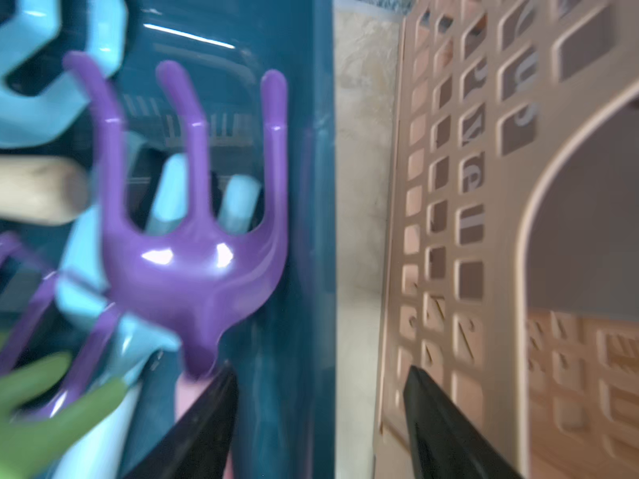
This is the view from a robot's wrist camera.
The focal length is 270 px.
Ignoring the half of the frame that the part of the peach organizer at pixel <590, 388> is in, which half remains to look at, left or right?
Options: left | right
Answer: left
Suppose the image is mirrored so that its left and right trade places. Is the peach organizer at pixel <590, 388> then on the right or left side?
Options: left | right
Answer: left
